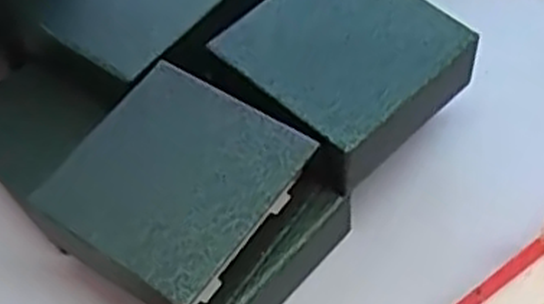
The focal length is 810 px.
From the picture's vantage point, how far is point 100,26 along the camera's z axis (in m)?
0.399

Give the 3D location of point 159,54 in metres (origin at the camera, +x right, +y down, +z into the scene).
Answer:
(-0.053, -0.046, 0.386)

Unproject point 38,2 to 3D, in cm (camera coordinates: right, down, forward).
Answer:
(-12.1, -7.8, 42.8)

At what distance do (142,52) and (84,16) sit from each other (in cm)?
4.3

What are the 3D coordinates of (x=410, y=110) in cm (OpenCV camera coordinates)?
(6.3, -1.9, 36.8)

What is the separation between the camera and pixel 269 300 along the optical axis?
0.372 metres

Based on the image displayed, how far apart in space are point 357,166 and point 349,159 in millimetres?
12

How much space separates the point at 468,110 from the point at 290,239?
127 millimetres

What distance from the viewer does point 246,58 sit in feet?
1.243

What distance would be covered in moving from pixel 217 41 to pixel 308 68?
48 mm

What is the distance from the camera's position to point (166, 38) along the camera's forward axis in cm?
39.0

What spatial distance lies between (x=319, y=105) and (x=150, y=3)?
0.103 m

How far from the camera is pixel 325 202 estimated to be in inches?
14.69

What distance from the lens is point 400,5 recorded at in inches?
15.06

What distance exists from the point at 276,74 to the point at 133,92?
6.6cm

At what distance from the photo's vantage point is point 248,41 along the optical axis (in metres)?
0.385

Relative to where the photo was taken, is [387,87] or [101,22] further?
[101,22]

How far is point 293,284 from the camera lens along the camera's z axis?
0.382 m

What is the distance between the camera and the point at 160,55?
38.7 cm
